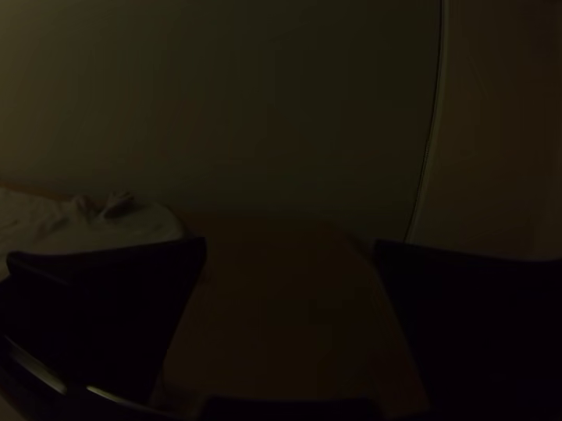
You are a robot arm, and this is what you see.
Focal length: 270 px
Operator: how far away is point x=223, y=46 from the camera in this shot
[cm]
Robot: It's 47.2 centimeters away.
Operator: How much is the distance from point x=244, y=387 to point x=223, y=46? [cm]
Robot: The distance is about 57.0 centimeters.
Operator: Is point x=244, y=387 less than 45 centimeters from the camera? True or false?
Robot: true
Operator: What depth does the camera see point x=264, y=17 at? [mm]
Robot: Close to 463 millimeters.
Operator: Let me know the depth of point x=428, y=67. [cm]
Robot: 56.4 centimeters from the camera.
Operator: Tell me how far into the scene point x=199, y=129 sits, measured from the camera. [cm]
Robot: Its depth is about 52.4 centimeters.
